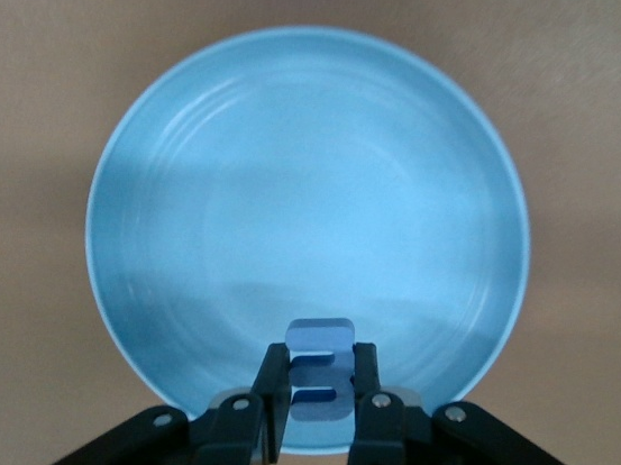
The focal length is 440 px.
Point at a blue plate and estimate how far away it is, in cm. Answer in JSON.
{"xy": [304, 172], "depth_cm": 20.9}
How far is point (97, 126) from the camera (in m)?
0.216
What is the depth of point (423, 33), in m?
0.204
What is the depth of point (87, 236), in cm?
19.8
